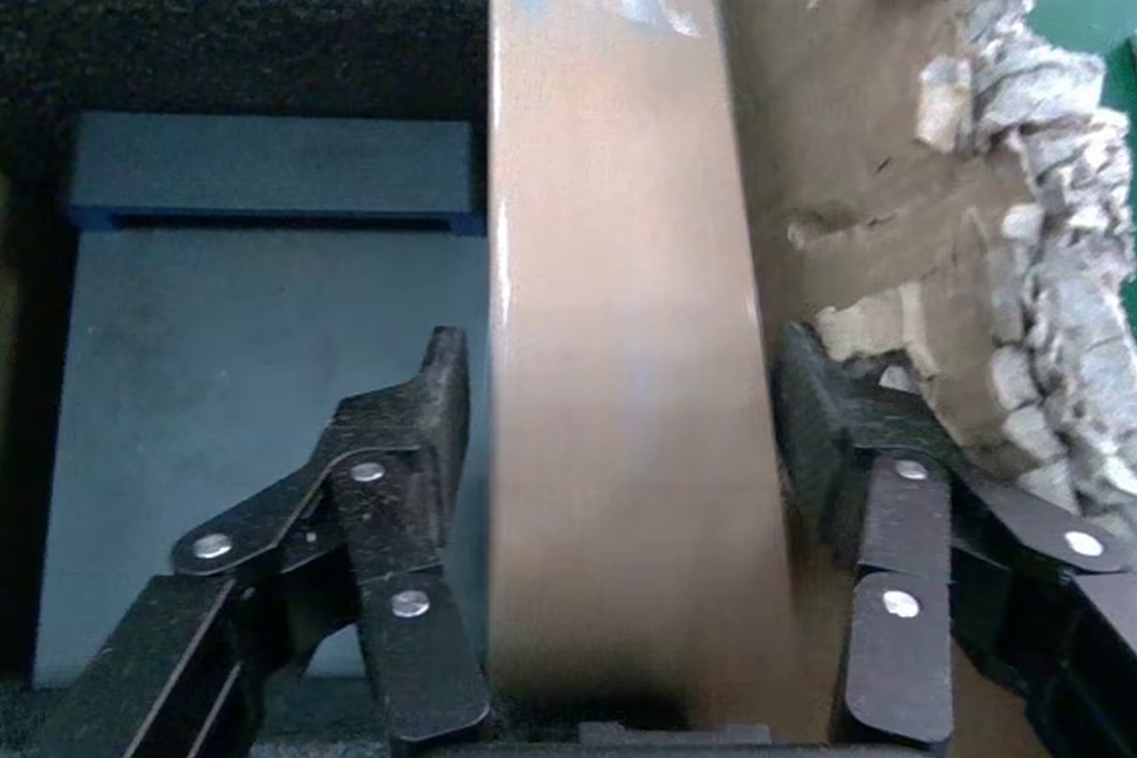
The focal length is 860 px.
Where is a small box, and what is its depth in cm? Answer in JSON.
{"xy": [619, 258], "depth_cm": 14.9}
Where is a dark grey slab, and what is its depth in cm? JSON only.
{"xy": [246, 372], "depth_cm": 33.7}
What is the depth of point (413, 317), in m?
0.35
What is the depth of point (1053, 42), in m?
1.07
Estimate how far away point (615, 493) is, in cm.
13.6
